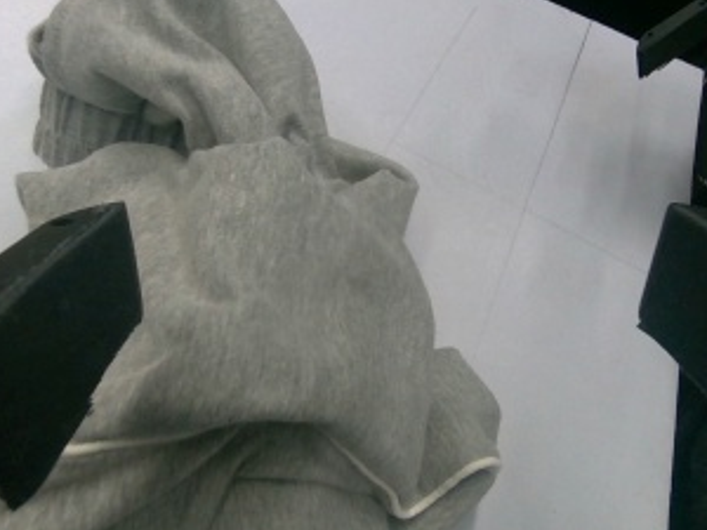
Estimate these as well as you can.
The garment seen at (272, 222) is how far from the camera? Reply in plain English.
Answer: The garment seen at (272, 222) sits about 14.4cm away.
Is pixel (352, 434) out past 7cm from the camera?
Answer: Yes
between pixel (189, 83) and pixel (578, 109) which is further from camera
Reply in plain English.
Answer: Pixel (578, 109) is further away.
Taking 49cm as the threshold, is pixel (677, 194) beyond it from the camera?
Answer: No
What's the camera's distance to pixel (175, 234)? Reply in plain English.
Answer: Somewhere near 15.5cm.
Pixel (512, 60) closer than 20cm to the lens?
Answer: No
